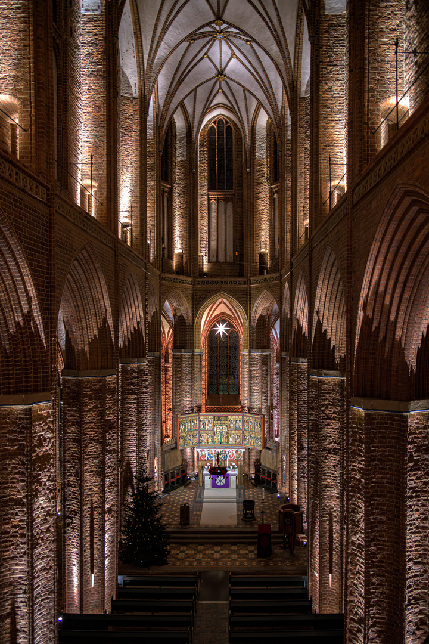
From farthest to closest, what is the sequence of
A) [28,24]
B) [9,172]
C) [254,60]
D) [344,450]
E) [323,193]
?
[254,60], [323,193], [344,450], [28,24], [9,172]

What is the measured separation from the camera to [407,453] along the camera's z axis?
6.94 m

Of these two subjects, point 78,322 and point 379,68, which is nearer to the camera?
point 379,68

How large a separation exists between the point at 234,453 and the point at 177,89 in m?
15.0

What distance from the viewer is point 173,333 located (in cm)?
2245

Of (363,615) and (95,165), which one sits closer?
(363,615)

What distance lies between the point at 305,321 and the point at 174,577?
797cm

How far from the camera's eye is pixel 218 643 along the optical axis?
392 inches

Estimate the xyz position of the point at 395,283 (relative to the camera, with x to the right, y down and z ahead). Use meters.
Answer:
(2.65, -0.56, 6.85)

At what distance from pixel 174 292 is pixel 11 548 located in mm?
15088

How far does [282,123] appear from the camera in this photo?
18656 mm

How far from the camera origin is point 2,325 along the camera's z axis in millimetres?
6883

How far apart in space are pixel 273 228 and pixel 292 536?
13.5 metres

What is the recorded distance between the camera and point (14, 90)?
24.4 feet

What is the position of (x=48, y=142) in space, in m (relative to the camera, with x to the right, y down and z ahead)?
(-2.66, -2.87, 7.52)

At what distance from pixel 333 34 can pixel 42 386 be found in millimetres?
10429

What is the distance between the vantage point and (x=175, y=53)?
59.5 ft

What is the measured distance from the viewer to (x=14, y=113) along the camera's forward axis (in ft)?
24.5

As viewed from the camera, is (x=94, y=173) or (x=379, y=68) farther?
(x=94, y=173)

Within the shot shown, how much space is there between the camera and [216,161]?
23.2m

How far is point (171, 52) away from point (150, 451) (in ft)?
48.9

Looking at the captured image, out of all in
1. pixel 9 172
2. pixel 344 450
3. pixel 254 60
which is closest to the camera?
pixel 9 172

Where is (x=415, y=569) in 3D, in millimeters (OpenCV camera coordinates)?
(2947, 3628, 6879)
